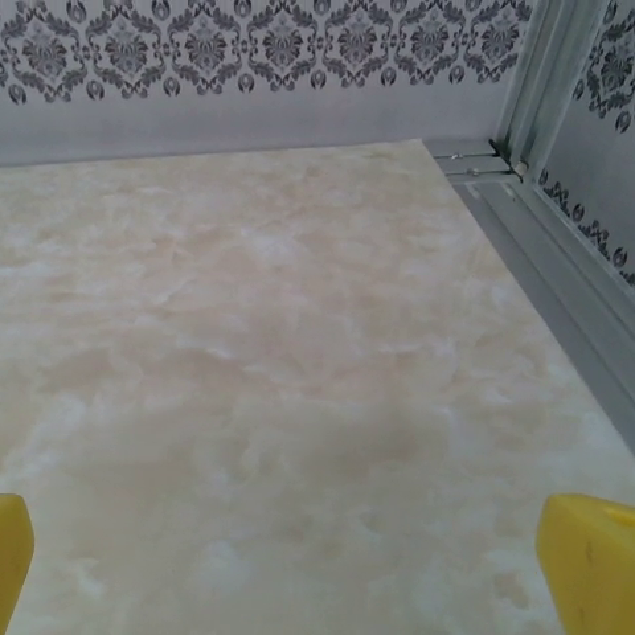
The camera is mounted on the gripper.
Operator: Give the straight-line distance between the grey metal side channel at (574,318) and the tool tip. (in inches)
Robot: 10.8 in
